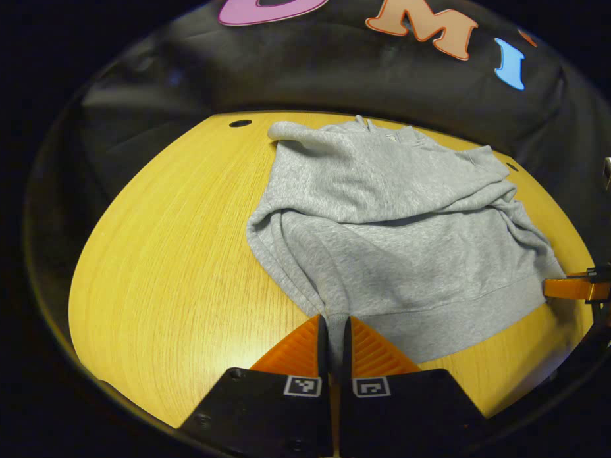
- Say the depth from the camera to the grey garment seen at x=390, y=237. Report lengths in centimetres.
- 17.9 cm
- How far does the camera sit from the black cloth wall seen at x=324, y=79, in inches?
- 15.6 in
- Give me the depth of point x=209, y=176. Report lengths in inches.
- 10.4 in
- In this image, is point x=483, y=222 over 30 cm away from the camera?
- no
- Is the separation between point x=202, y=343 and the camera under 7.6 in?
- yes
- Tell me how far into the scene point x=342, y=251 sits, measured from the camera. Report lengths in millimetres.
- 160 mm
